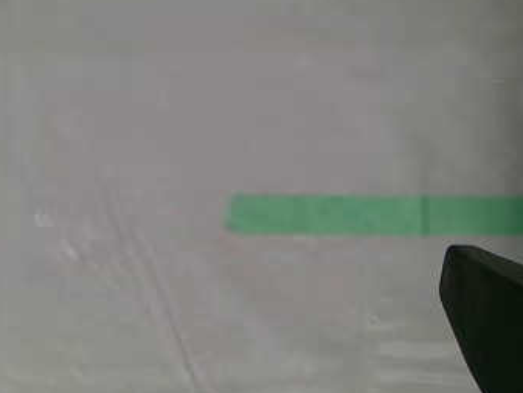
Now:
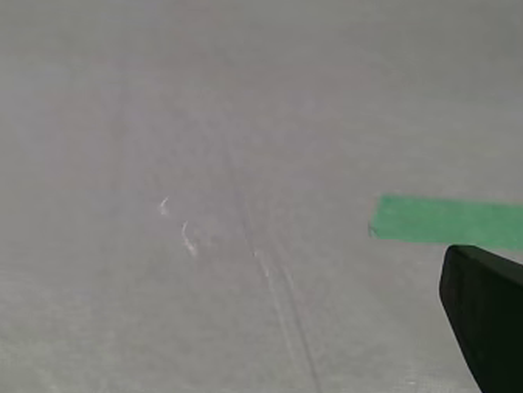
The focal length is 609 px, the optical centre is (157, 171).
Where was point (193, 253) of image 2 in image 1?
[73, 257]
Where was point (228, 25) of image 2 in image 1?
[93, 54]
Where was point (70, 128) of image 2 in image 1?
out of view
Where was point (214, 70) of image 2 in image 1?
[83, 95]
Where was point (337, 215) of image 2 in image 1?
[197, 214]
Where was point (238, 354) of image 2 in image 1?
[117, 342]
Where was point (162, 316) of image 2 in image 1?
[49, 313]
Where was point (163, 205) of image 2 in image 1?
[45, 216]
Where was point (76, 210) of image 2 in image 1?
out of view
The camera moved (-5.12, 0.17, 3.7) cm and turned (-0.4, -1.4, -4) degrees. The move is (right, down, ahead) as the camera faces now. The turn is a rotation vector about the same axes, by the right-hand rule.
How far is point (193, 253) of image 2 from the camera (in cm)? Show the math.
In image 1: (73, 257)
Lens distortion: small
With the camera's turn undone = (73, 257) rotated by (0.4, 1.4, 4) degrees = (83, 247)
Shift in x = 83 − 193 = -110 px
Pixels from centre = 83 − 157 = -74 px
Depth = (focal length × move right − pixels from centre × move ahead) / shift = (609 × (-5.12) − (-74) × 3.7) / (-110) = (-3118.08 − (-273.8)) / (-110) = -2844.28 / (-110) = 25.9 cm
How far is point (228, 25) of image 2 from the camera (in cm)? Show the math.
In image 1: (93, 54)
Lens distortion: small
With the camera's turn undone = (93, 54) rotated by (0.4, 1.4, 4) degrees = (116, 46)
Shift in x = 116 − 228 = -112 px
Pixels from centre = 116 − 157 = -41 px
Depth = (focal length × move right − pixels from centre × move ahead) / shift = (609 × (-5.12) − (-41) × 3.7) / (-112) = (-3118.08 − (-151.7)) / (-112) = -2966.38 / (-112) = 26.5 cm
